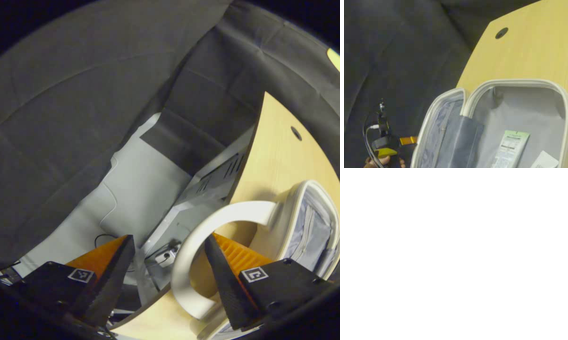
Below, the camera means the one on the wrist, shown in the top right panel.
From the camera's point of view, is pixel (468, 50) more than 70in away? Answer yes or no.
No.
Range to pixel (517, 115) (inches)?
12.1in.
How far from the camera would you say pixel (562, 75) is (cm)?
27.3cm.
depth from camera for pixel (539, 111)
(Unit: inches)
10.4in.
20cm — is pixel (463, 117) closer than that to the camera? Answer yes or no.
No.
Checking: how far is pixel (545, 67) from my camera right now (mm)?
316mm.
